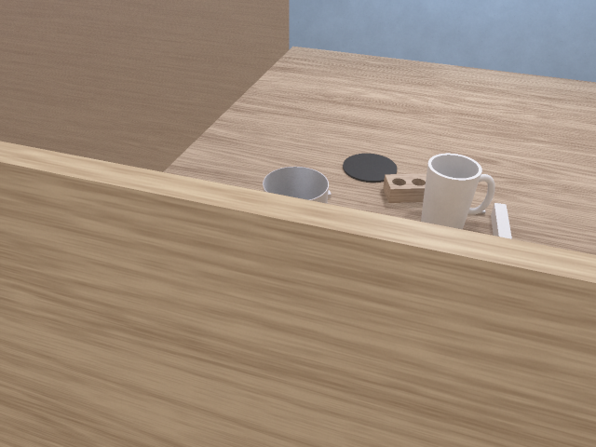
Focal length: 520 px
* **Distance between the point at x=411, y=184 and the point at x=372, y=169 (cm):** 10.1
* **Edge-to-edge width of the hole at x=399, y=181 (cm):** 2.2
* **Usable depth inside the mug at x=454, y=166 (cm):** 9.2
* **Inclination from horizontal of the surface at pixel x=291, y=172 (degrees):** 89
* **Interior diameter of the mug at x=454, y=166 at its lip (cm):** 6.5
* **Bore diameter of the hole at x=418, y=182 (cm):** 2.2
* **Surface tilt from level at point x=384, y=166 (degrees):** 0
